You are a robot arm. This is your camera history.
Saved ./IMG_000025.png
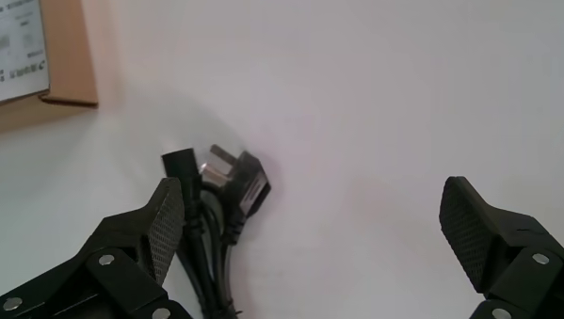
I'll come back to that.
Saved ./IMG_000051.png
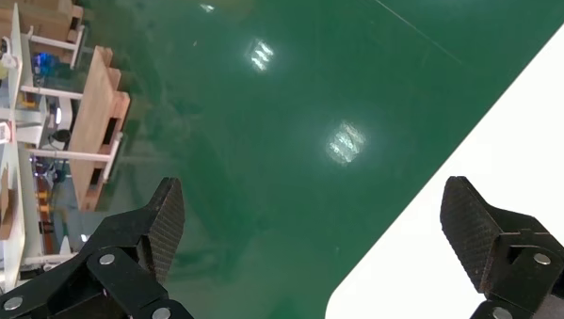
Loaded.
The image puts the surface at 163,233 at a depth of 13.5cm.
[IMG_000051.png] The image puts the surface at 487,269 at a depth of 12.2cm.
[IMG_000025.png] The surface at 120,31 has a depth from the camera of 32.1cm.
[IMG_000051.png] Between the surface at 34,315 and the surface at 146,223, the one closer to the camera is the surface at 34,315.
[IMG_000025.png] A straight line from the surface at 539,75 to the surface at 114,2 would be 30.7cm long.
